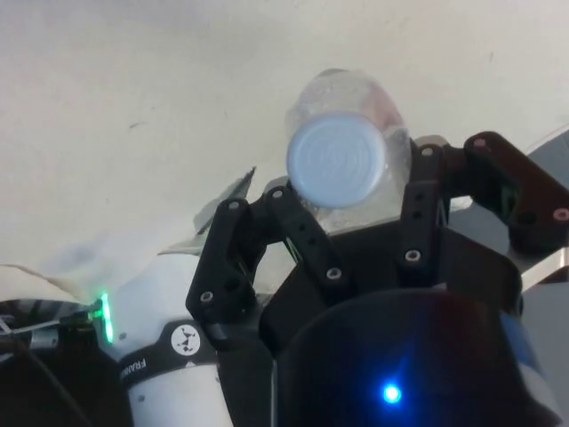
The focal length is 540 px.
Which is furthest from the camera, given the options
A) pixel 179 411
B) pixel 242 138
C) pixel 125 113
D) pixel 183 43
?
pixel 179 411

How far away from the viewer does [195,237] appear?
0.66m

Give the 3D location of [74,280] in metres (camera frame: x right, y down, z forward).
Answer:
(-0.255, 0.069, 0.655)

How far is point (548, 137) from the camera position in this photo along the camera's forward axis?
0.73 metres

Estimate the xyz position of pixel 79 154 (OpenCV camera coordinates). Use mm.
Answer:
(-179, -60, 473)

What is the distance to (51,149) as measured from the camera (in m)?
0.46

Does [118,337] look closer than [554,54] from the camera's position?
No

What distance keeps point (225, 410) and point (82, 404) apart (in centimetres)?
27.9

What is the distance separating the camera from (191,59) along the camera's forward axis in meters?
0.41

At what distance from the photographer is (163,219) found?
0.61m

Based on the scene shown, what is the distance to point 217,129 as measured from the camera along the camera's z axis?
49.8cm

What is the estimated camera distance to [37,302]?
27.73 inches

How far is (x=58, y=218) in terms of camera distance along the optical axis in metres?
0.56

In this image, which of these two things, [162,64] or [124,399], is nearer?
[162,64]

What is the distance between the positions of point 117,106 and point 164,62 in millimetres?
58

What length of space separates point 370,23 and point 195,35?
140 millimetres

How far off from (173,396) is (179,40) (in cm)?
40.6

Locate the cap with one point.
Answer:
(338, 161)
